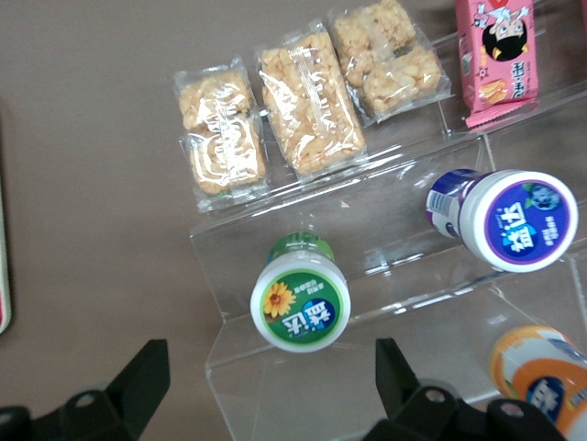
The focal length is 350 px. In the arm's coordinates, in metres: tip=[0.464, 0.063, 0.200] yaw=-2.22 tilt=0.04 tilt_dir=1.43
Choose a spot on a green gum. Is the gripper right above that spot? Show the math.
Green gum: pixel (300, 296)
Spot straight below the gripper: (282, 308)
Offset right in the picture ~ 0.010 m
Offset up in the picture ~ 0.007 m
Picture right, in the arm's axes = (cos(yaw), sin(yaw)) = (cos(-2.22), sin(-2.22)) = (-0.605, -0.797)
Picture up, in the arm's axes = (-sin(yaw), cos(yaw)) = (0.797, -0.605)
Move = offset right * picture right + offset up * picture up = 0.010 * (-0.605, -0.797) + 0.007 * (0.797, -0.605) = (0.000, -0.012) m
Target = tip + move = (0.464, 0.063) + (0.000, -0.012) = (0.464, 0.051) m
Distance to move = sqrt(0.000**2 + (-0.012)**2) = 0.012 m
Lined up (within 0.02 m)? 0.012 < 0.02, so yes
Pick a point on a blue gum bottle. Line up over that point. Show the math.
Blue gum bottle: pixel (503, 218)
Spot straight below the gripper: (282, 308)
Offset right in the picture ~ 0.117 m
Offset up in the picture ~ 0.047 m
Picture right, in the arm's axes = (cos(yaw), sin(yaw)) = (cos(-2.22), sin(-2.22)) = (-0.605, -0.797)
Picture up, in the arm's axes = (-sin(yaw), cos(yaw)) = (0.797, -0.605)
Move = offset right * picture right + offset up * picture up = 0.117 * (-0.605, -0.797) + 0.047 * (0.797, -0.605) = (-0.033, -0.122) m
Target = tip + move = (0.464, 0.063) + (-0.033, -0.122) = (0.431, -0.059) m
Distance to move = sqrt((-0.033)**2 + (-0.122)**2) = 0.126 m
Already lined up (within 0.02 m)? 0.126 >= 0.02, so no
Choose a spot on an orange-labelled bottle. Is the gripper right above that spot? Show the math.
Orange-labelled bottle: pixel (540, 380)
Spot straight below the gripper: (282, 308)
Offset right in the picture ~ 0.130 m
Offset up in the picture ~ -0.033 m
Picture right, in the arm's axes = (cos(yaw), sin(yaw)) = (cos(-2.22), sin(-2.22)) = (-0.605, -0.797)
Picture up, in the arm's axes = (-sin(yaw), cos(yaw)) = (0.797, -0.605)
Move = offset right * picture right + offset up * picture up = 0.130 * (-0.605, -0.797) + (-0.033) * (0.797, -0.605) = (-0.105, -0.084) m
Target = tip + move = (0.464, 0.063) + (-0.105, -0.084) = (0.359, -0.021) m
Distance to move = sqrt((-0.105)**2 + (-0.084)**2) = 0.134 m
Lined up (within 0.02 m)? 0.134 >= 0.02, so no
